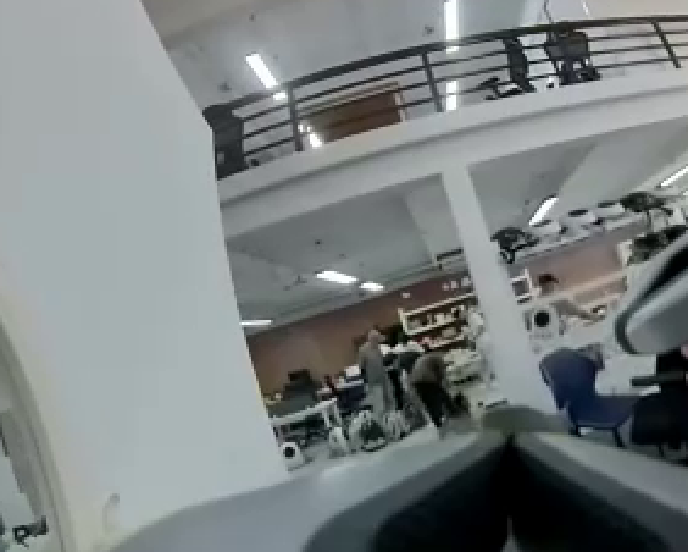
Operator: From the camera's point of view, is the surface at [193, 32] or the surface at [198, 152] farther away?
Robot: surface at [193, 32]
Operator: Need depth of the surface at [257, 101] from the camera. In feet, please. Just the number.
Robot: 12.4
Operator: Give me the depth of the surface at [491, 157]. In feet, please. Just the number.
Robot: 9.2
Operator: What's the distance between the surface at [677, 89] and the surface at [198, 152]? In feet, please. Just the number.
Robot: 13.3
